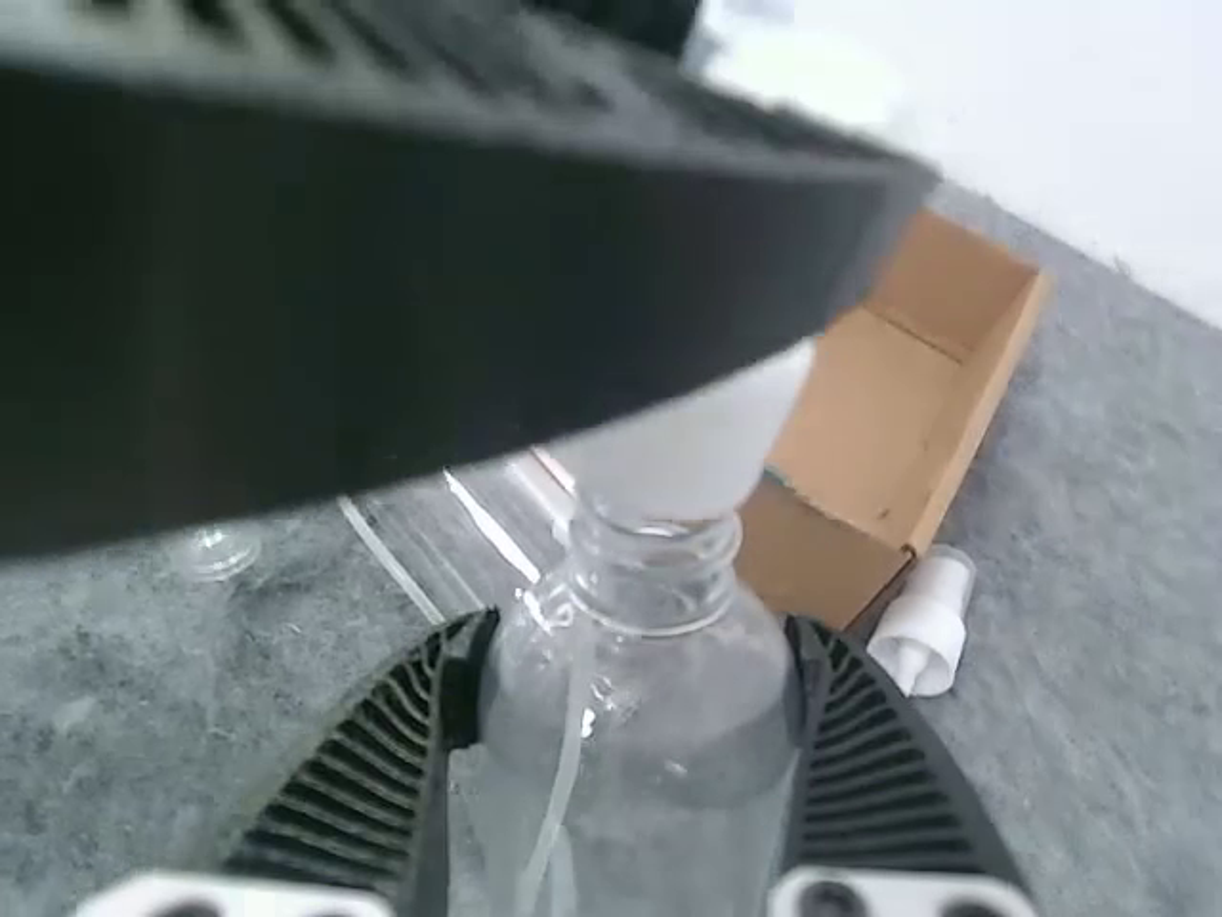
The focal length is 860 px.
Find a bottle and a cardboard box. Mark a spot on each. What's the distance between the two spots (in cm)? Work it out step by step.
Bottle: pixel (642, 702), depth ~ 10.7 cm
Cardboard box: pixel (913, 367), depth ~ 33.7 cm
Gap in the image plane ~ 12.8 cm
Depth gap = 33.7 - 10.7 = 23.0 cm
Straight-line distance = sqrt(gap in the image plane**2 + depth gap**2) = sqrt(12.8**2 + 23.0**2) = 26.3 cm
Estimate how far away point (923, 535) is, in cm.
21.7
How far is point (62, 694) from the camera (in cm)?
19.6
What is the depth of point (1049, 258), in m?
0.41
